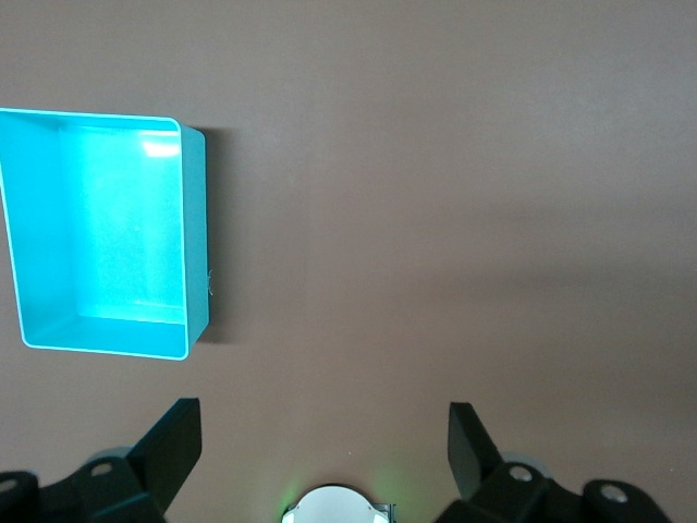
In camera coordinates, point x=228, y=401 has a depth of 707 mm.
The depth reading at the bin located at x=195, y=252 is 598 mm.
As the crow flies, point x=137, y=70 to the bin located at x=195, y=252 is 270 mm.
